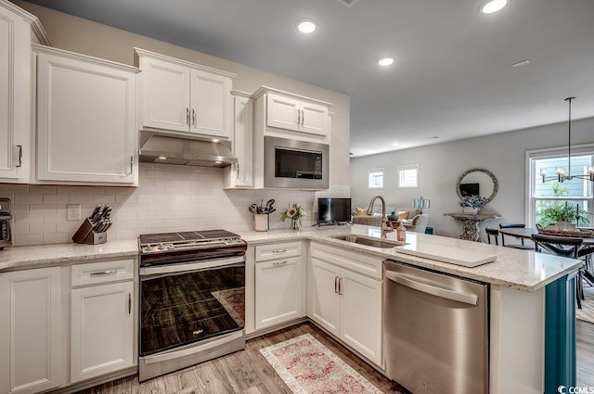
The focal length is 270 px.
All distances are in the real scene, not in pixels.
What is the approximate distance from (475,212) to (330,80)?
5326mm

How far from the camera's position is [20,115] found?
1.76 metres

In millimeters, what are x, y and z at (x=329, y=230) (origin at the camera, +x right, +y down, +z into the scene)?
(377, 383, 3129)

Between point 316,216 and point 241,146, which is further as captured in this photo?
point 316,216

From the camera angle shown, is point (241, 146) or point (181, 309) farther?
point (241, 146)

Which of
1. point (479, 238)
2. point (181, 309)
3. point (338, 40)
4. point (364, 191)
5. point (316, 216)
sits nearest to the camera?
point (181, 309)

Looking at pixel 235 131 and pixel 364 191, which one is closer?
pixel 235 131

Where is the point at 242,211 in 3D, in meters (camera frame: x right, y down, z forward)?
(-0.61, 0.17, 3.05)

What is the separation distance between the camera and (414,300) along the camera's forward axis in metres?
1.70

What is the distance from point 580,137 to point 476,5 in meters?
5.01

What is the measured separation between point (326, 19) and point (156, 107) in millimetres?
1595

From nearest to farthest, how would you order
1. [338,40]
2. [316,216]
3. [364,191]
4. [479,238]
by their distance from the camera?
1. [338,40]
2. [316,216]
3. [479,238]
4. [364,191]

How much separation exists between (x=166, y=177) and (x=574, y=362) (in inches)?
130

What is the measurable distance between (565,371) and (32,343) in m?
3.16

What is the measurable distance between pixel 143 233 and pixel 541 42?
4.12 meters

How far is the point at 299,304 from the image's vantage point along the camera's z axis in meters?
2.75

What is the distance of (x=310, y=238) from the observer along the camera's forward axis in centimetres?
270

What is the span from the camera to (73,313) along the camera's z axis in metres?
1.78

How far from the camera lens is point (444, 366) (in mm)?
1545

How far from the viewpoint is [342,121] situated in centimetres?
389

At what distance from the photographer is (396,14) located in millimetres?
2191

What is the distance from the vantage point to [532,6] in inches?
82.0

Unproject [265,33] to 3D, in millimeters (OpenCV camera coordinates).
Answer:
(-281, -1478, 2473)
